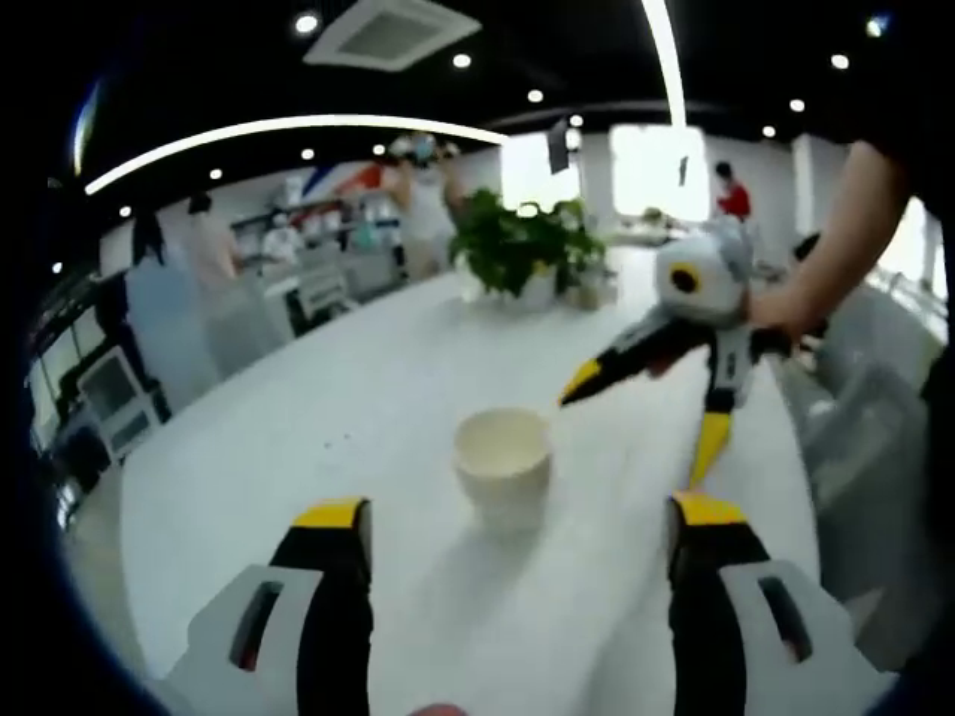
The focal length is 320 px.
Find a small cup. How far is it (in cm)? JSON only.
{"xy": [502, 446], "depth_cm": 22.4}
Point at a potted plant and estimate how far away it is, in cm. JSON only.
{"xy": [528, 252], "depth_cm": 67.8}
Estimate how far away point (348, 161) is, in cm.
420.5
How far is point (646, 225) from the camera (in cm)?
363.8
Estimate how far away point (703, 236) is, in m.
0.20
